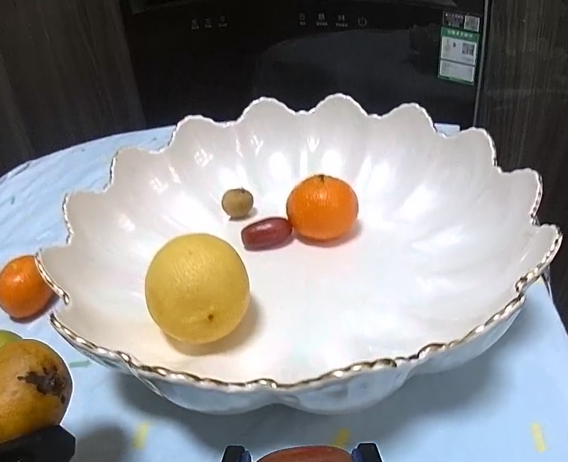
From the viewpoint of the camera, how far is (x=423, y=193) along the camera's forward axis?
30.1cm

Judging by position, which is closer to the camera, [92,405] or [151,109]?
[92,405]

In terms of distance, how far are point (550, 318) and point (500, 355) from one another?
4.6 centimetres

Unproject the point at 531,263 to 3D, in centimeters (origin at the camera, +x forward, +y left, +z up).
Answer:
(17.9, -11.3, -0.9)

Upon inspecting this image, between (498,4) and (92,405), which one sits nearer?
(92,405)

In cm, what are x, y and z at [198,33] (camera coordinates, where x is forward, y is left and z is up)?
(63.5, 13.2, 31.8)

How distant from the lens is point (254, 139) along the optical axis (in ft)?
1.161

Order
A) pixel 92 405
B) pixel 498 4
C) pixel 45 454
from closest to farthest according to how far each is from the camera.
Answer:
pixel 45 454 < pixel 92 405 < pixel 498 4

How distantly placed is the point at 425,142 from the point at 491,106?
0.223 meters

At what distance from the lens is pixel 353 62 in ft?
1.751

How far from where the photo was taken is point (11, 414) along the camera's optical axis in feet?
0.395

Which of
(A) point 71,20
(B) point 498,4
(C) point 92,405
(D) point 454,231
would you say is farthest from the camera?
(A) point 71,20

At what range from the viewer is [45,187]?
1.436 ft

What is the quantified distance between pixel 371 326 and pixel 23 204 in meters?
0.386

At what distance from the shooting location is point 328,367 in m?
0.201

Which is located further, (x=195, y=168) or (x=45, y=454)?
(x=195, y=168)

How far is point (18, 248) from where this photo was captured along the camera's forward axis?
0.344 meters

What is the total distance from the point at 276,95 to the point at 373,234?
1.317ft

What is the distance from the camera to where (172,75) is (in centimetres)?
71.4

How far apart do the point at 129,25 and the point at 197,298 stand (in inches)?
26.98

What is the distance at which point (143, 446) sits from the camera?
18.3 cm

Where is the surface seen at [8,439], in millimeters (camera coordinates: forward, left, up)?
(117, 98, -65)

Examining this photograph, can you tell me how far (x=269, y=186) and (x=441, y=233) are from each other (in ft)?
0.450
